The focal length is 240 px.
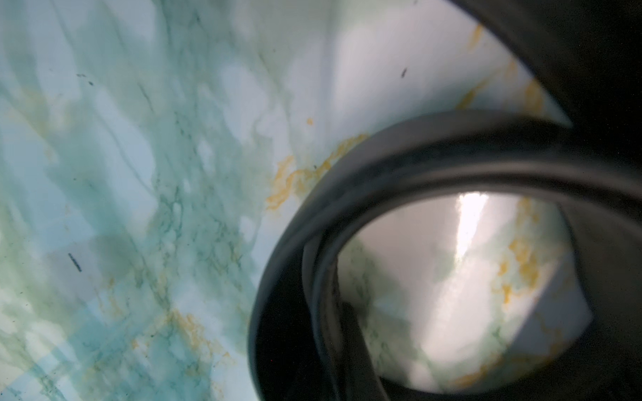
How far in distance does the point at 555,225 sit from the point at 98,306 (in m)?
0.20

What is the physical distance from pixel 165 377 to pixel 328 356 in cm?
13.0

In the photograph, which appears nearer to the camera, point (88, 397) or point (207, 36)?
point (207, 36)

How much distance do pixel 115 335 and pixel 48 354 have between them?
76 millimetres

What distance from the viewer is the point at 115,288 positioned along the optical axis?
124 millimetres

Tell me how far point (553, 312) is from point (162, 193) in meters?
0.14

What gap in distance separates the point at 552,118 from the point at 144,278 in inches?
6.26

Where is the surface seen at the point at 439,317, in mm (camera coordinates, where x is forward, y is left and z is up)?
(82, -41, -37)

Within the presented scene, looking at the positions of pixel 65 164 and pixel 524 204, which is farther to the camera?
pixel 65 164

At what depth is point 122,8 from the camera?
0.07 m

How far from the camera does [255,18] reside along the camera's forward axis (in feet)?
0.20

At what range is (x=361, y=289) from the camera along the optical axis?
0.277 feet

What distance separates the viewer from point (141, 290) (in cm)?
12.0

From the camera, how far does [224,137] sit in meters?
0.08

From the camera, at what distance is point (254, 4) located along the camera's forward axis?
0.06 metres

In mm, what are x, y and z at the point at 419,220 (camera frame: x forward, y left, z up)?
(70, -29, -5)

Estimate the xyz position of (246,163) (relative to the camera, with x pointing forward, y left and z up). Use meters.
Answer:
(0.078, 0.024, 0.012)

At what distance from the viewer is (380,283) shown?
3.22 inches

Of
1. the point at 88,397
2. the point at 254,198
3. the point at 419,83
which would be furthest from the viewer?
the point at 88,397

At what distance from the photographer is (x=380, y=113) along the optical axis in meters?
0.06

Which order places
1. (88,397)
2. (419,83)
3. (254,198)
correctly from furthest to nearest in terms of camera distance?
(88,397)
(254,198)
(419,83)

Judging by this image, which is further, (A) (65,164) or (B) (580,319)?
(A) (65,164)

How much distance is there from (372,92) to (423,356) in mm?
91
